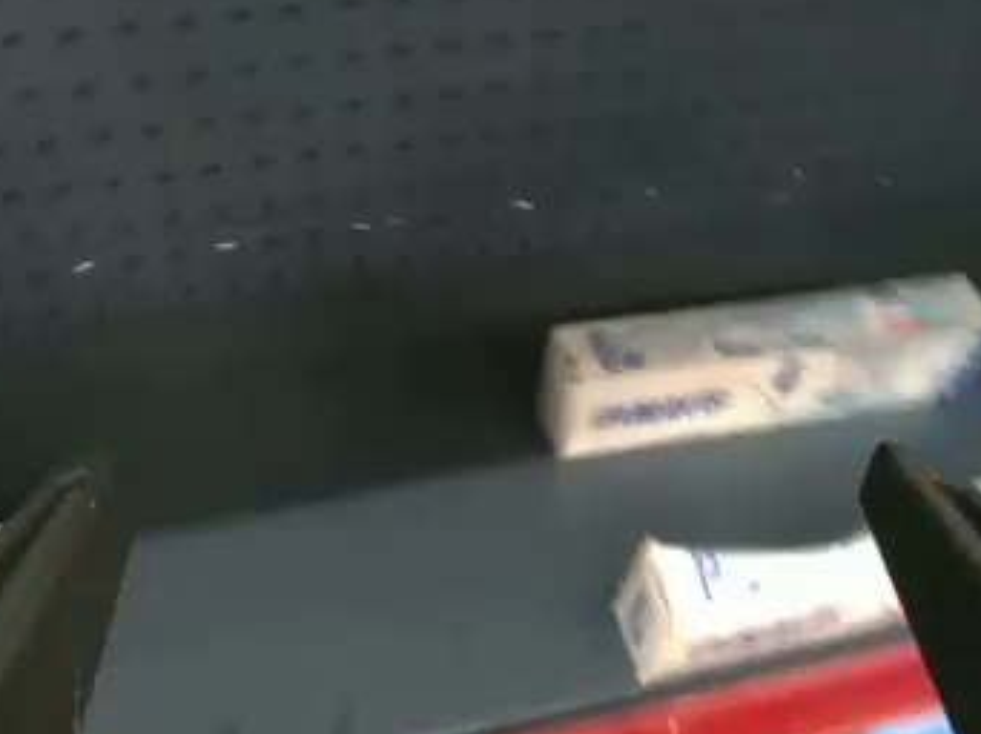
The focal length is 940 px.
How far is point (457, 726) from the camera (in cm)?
37.8
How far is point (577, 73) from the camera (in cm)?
49.8
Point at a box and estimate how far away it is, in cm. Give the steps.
Location: (678, 377)
Edges: (762, 302), (779, 424)
Span in the image = sqrt((779 - 762)^2 + (424 - 302)^2) = 123 px
Real span ≈ 6.0 cm
Depth = focal length * real span / span in the image = 940 * 6.0 / 123 = 45.9 cm
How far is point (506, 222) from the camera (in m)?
0.540
